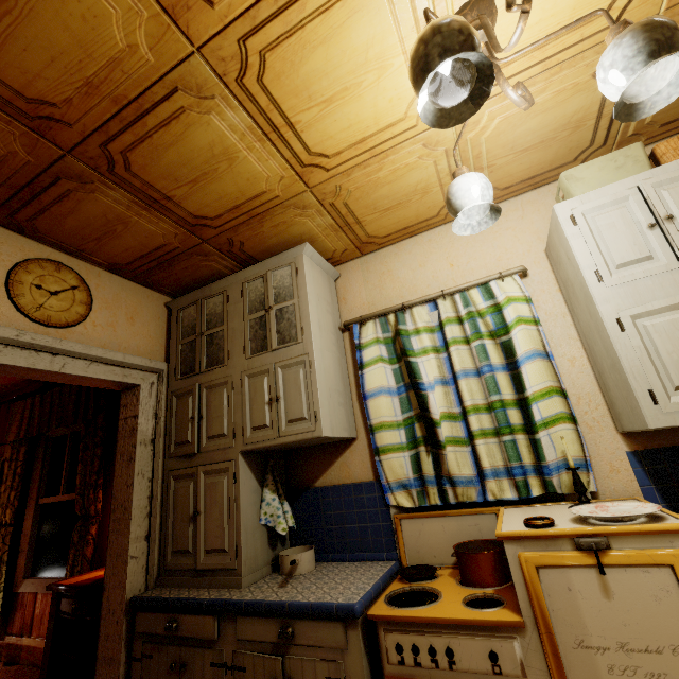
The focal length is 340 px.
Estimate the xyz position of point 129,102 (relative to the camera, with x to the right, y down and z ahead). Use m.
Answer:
(-0.89, -1.00, 1.44)

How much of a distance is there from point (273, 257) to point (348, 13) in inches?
56.5

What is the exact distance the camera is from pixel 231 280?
2.59m

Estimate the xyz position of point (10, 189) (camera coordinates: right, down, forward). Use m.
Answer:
(-1.70, -0.77, 1.75)

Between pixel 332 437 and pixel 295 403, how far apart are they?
302mm

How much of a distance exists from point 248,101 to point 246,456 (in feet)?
6.41

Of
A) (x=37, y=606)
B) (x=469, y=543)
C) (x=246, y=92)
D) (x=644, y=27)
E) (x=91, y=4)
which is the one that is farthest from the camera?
(x=37, y=606)

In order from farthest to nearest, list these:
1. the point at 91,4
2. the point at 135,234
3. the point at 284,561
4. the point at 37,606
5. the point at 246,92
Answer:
the point at 37,606
the point at 135,234
the point at 284,561
the point at 246,92
the point at 91,4

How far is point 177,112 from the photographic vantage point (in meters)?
1.50

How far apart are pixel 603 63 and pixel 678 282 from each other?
0.95 meters

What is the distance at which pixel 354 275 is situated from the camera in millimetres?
2719

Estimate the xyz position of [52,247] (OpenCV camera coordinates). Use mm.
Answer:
(-1849, -591, 2188)

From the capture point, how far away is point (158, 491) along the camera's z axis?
2.34 meters

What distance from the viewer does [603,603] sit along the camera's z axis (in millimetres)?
1157

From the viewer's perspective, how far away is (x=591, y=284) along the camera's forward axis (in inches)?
61.4

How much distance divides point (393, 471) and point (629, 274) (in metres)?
1.59

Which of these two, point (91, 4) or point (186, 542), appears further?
point (186, 542)

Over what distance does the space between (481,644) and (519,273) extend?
1.91 meters

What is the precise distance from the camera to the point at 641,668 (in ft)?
3.55

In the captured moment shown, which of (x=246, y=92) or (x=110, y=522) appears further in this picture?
(x=110, y=522)

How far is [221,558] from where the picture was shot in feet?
6.59

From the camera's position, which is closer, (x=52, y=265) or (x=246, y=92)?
(x=246, y=92)

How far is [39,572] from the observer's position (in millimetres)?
3545
